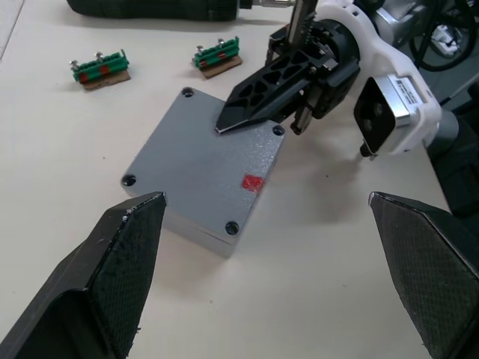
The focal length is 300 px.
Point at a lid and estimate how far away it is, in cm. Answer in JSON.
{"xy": [206, 168], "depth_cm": 16.8}
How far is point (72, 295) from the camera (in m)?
0.05
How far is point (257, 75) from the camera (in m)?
0.18
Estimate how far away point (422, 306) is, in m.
0.07
